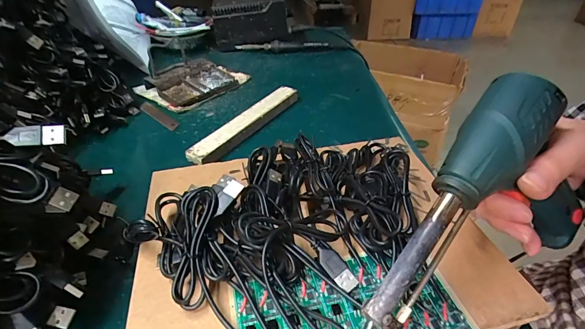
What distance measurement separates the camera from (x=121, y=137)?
1.477 feet

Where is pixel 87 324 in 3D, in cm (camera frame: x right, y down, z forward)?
(-14.6, 11.4, 24.2)

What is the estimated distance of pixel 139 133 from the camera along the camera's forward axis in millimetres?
454

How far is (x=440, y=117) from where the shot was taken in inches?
47.50

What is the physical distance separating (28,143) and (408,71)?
1473 millimetres

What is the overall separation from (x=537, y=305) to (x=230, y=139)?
32.8cm

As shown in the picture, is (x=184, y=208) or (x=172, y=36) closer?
(x=184, y=208)

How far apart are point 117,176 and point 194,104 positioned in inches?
6.89

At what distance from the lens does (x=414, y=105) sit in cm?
120.6

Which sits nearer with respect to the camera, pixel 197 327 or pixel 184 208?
pixel 197 327

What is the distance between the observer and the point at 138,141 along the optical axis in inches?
17.35

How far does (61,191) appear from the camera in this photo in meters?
0.213

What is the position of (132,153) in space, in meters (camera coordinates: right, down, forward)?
(-0.196, -0.013, 0.416)

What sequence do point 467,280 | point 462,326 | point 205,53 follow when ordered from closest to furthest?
point 462,326 → point 467,280 → point 205,53

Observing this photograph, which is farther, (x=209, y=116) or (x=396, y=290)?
(x=209, y=116)

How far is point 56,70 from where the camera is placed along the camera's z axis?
39.1cm

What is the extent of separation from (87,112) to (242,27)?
0.345 metres

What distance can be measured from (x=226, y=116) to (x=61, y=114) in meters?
0.202

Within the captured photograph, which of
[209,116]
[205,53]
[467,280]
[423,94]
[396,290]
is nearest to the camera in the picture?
[396,290]

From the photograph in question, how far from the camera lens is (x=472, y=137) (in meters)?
0.200

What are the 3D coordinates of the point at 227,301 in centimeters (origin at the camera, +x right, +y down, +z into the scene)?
(-4.2, 8.9, 22.1)

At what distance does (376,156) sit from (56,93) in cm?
38.3

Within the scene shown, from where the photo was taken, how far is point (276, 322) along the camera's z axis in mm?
208
